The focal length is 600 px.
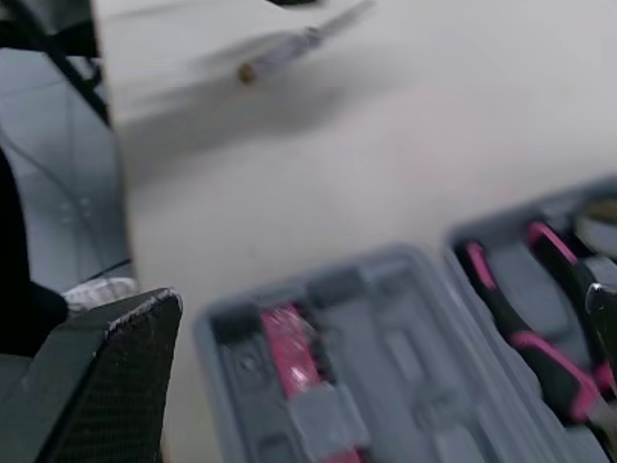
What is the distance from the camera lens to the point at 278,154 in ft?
1.24

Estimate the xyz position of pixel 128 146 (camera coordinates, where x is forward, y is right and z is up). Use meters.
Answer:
(0.404, -0.119, 0.055)

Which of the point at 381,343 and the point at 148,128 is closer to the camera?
the point at 381,343

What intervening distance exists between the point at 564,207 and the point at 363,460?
17.2 centimetres

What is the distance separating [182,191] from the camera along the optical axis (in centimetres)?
37.2

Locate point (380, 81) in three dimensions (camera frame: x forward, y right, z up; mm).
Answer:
(413, 49, 102)

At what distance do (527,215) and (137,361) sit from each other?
0.27 metres

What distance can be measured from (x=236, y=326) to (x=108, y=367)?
225mm

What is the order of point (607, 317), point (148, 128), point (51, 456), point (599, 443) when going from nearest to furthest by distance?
point (51, 456)
point (607, 317)
point (599, 443)
point (148, 128)

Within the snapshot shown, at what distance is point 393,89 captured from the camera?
0.41 meters

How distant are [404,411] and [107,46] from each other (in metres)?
0.37

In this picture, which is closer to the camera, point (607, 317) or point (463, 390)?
point (607, 317)

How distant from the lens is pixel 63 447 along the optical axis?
62mm

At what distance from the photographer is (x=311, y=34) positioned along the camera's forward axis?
0.45 metres

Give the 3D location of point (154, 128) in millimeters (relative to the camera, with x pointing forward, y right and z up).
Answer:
(411, -103, 69)

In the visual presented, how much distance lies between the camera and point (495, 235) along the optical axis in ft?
1.01

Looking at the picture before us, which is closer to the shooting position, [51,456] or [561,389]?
[51,456]

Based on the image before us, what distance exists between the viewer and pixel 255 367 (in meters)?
0.28

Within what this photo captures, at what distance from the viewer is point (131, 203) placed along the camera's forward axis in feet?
1.22

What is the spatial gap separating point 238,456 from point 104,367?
0.20 metres

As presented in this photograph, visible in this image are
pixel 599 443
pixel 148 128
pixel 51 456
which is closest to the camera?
pixel 51 456

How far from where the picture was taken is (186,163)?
38.6 cm
